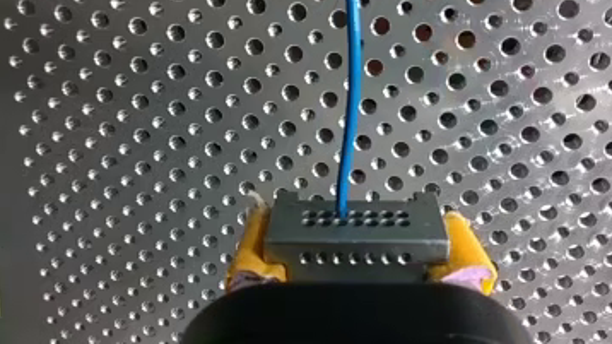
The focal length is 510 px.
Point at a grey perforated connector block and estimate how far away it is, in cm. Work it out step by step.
Location: (375, 245)
Edge pixels: (267, 237), (447, 237)
Span in pixels = 447 - 267 = 180 px
Actual span ~ 4.1 cm
Distance = focal length * actual span / span in pixels = 510 * 4.1 / 180 = 11.6 cm
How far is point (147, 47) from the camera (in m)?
0.262
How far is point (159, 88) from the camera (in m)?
0.272
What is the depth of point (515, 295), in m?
0.291
